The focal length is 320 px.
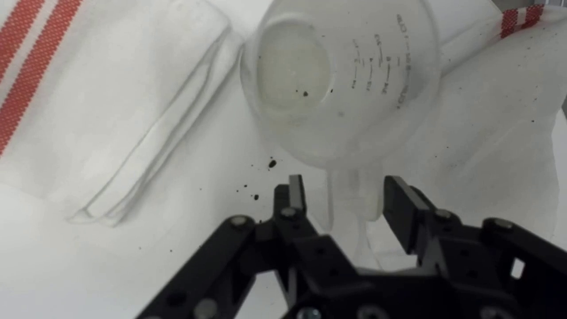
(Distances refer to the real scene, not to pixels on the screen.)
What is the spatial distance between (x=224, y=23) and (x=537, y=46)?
193 millimetres

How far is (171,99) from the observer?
0.183 meters

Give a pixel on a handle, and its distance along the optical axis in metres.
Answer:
(354, 190), 0.236 metres

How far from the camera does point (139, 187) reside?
191 mm

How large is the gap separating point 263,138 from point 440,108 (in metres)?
0.124

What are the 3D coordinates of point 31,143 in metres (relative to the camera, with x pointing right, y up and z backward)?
(-0.137, 0.009, -0.176)

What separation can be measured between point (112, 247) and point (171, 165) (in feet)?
0.214

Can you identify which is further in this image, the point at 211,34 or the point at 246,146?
the point at 246,146

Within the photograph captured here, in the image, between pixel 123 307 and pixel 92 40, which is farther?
pixel 123 307

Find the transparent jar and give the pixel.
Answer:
(341, 79)

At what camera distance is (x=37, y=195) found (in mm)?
184

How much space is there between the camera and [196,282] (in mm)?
90

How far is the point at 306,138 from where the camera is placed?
0.215 meters

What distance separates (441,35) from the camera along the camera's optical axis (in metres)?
0.227

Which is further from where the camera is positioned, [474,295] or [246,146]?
[246,146]

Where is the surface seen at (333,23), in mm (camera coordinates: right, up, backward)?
(31, 85, -201)

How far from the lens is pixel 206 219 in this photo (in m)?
0.220

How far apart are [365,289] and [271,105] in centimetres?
14.9

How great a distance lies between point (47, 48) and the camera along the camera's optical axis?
0.553 ft
